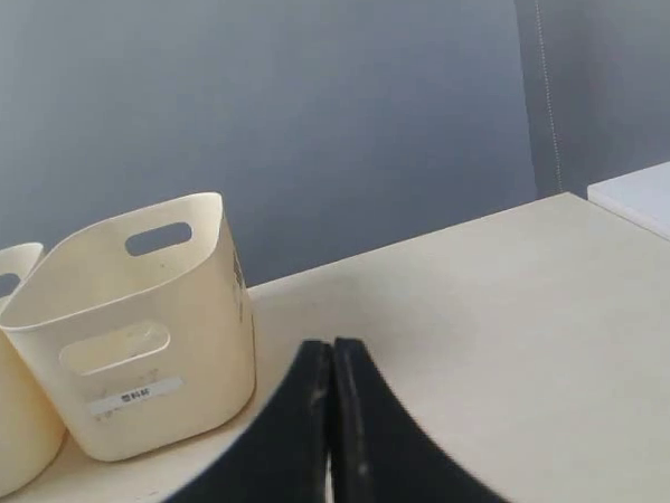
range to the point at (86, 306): 0.574 metres.
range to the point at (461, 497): 0.065 metres.
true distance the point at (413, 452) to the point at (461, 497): 0.012 metres.
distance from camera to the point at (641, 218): 0.584 metres.
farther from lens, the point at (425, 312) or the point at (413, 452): The point at (425, 312).
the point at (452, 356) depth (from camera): 0.469 metres.
